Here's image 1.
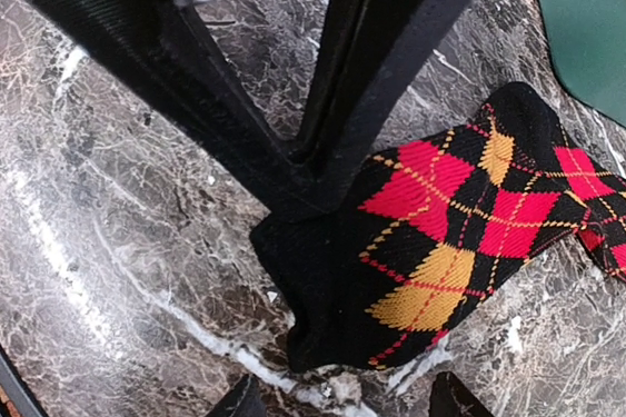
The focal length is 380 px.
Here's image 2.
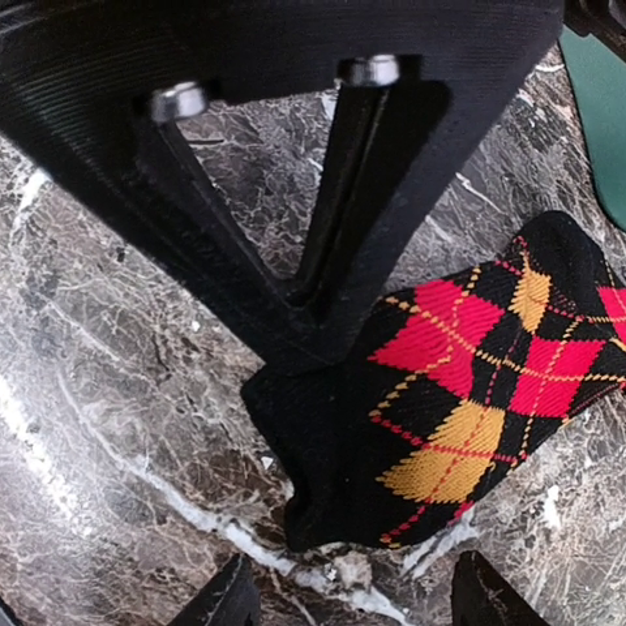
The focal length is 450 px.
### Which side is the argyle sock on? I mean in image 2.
right

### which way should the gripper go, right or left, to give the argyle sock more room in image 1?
left

